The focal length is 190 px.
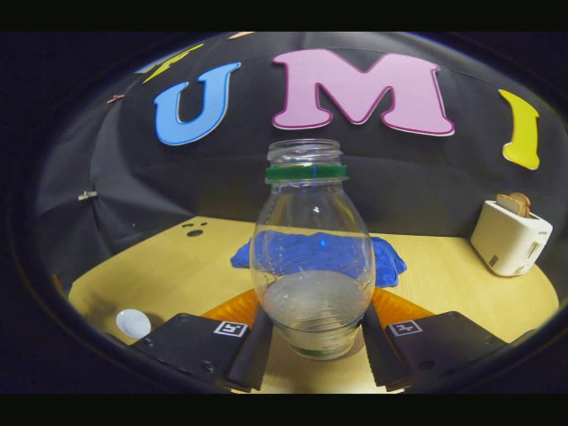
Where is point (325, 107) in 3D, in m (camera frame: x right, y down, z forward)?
(0.086, -0.283, 0.386)

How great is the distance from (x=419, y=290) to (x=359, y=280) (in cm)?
27.0

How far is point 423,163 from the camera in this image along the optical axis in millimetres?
365

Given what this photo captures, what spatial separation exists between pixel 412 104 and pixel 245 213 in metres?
0.597

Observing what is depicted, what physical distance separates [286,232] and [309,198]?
0.063 ft

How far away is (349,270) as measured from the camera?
0.267 ft

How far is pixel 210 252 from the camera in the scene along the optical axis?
463 mm

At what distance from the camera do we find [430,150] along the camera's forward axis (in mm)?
341

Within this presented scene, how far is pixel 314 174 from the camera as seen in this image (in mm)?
79

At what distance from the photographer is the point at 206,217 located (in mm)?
727

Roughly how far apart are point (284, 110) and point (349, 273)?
466 millimetres

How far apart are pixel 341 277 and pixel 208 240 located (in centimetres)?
52.0

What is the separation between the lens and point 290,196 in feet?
0.277

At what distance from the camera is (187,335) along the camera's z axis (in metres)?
0.063

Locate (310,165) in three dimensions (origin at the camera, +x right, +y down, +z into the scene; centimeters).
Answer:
(1.1, -2.3, 8.0)

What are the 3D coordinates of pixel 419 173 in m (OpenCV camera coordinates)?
(0.322, -0.119, 0.381)

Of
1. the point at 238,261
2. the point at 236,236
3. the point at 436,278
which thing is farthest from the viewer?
the point at 236,236

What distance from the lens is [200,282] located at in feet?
1.134

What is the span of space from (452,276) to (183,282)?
0.550m

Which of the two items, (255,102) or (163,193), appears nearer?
(255,102)

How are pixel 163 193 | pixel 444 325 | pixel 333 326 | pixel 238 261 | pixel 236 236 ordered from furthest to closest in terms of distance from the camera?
pixel 163 193 > pixel 236 236 > pixel 238 261 > pixel 333 326 > pixel 444 325

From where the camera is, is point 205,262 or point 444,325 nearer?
point 444,325

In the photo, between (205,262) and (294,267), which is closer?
(294,267)
